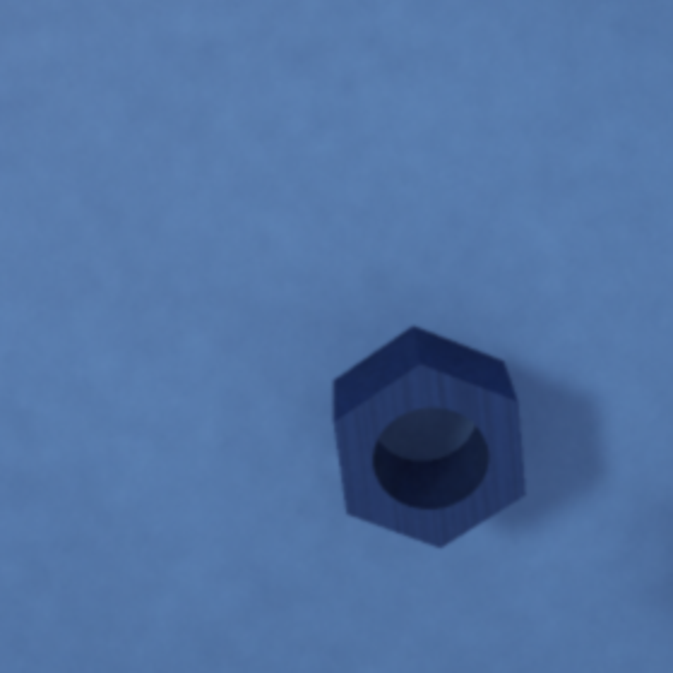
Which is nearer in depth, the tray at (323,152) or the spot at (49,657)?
The tray at (323,152).
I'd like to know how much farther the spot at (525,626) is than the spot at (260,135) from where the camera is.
4.2 cm.
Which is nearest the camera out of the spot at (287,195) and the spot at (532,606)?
The spot at (287,195).
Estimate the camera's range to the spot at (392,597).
22.7 cm.
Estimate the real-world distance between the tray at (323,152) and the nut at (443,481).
6.5 cm.
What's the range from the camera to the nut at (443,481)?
20.6 cm.
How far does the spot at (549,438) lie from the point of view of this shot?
21.2 cm.
